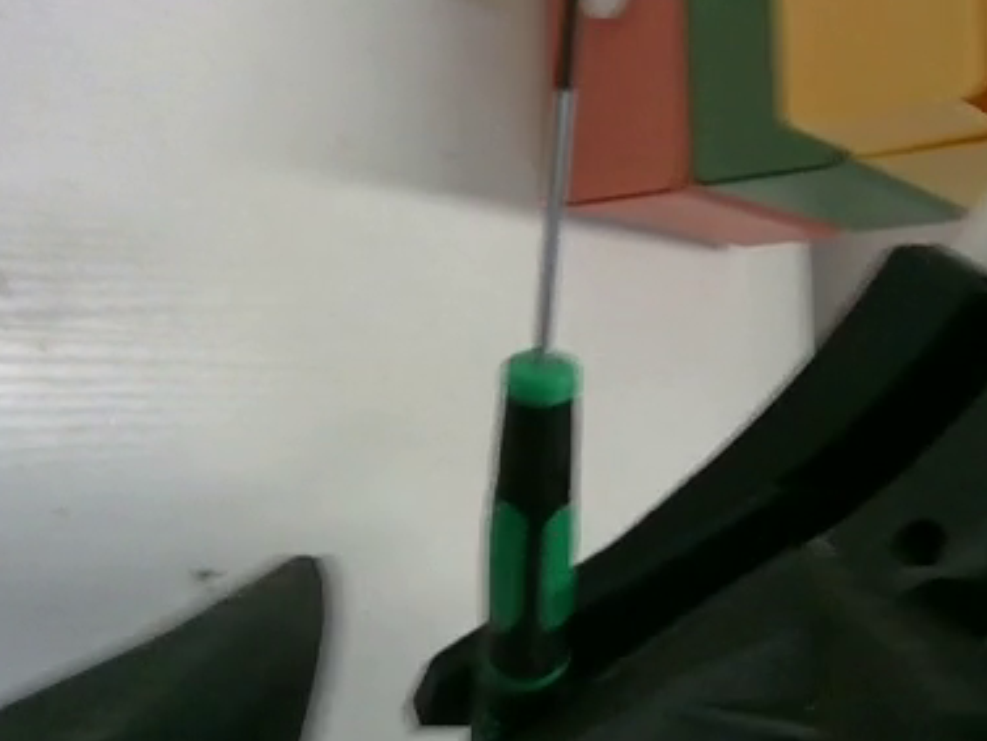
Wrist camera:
Using screen coordinates where y increases downward, is the dy needed to move a cursor from the screwdriver at [532, 514] to the white knob at [603, 1] positive or negative? Format: JSON
=> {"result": "negative"}
Subtracting the camera distance of the screwdriver at [532, 514] from that of the white knob at [603, 1], is the result negative or positive? Format: JSON
=> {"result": "positive"}
